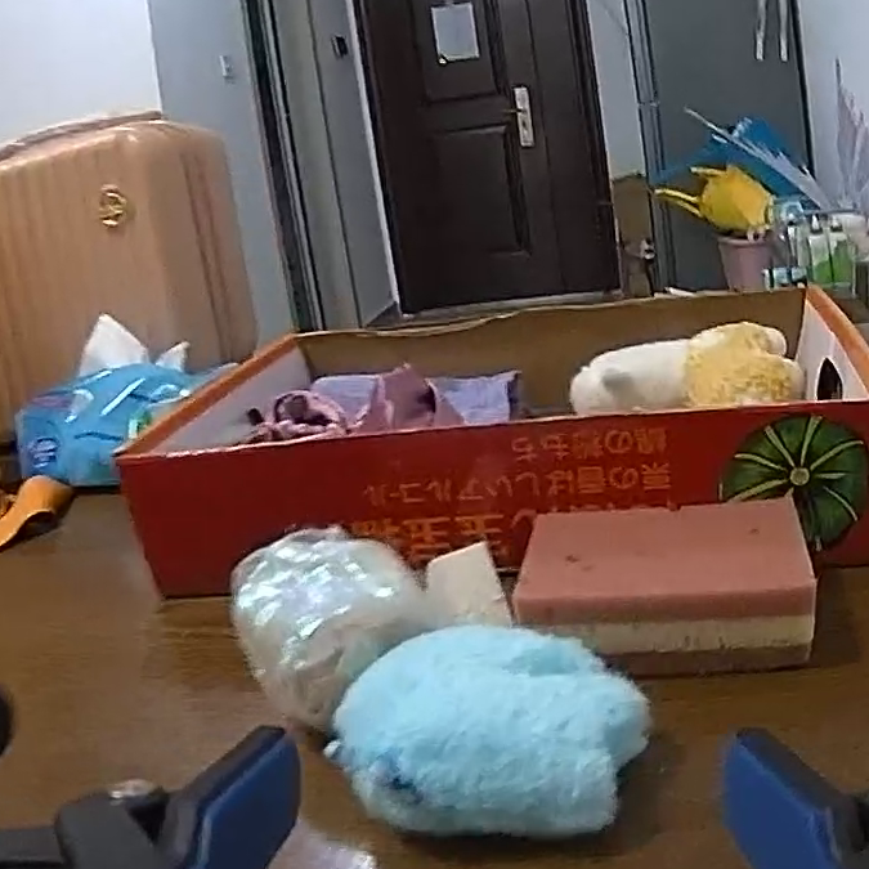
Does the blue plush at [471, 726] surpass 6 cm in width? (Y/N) Y
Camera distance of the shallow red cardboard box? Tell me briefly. Around 39.2 cm.
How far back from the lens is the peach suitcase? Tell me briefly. 63.1 cm.
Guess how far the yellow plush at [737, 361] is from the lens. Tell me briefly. Maybe 46.3 cm.
